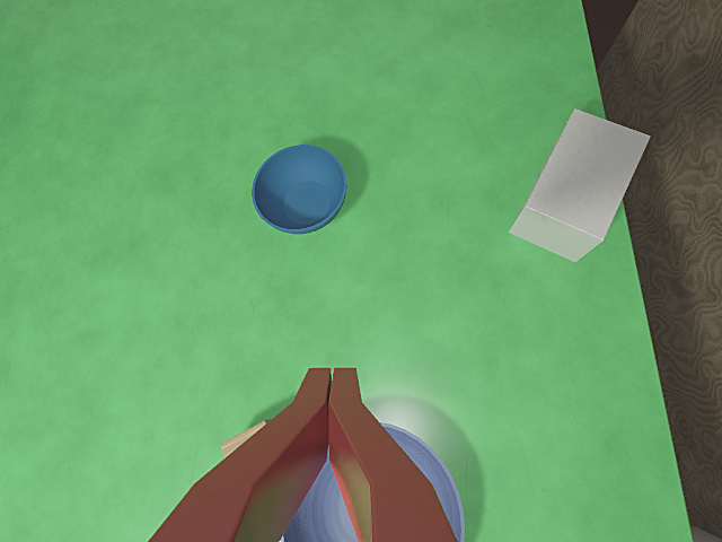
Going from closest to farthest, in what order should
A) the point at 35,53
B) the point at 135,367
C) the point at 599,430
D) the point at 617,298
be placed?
the point at 599,430
the point at 617,298
the point at 135,367
the point at 35,53

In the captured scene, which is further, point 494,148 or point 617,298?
point 494,148

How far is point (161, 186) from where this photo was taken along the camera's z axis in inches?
20.46

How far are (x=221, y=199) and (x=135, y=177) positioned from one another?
126 millimetres

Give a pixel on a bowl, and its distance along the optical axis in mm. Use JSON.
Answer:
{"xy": [299, 189], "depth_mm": 492}

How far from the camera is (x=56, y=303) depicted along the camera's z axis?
0.49 m

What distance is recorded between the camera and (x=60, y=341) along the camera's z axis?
474 mm

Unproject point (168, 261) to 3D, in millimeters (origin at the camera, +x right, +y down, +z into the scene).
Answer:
(-231, -12, 488)

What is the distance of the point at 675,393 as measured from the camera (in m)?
0.72

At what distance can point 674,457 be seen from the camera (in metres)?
0.37

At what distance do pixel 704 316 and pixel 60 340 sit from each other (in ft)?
3.00

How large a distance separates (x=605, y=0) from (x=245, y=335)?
1730 millimetres

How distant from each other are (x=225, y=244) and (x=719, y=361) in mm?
741

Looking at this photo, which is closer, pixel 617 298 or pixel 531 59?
pixel 617 298

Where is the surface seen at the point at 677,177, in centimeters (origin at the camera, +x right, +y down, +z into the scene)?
(54.4, -16.0, 70.0)

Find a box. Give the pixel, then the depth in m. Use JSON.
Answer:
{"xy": [580, 185], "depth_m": 0.388}

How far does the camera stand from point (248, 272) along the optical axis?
47.3cm

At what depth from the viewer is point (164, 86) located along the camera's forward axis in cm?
56.7

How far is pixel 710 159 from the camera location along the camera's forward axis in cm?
62.5
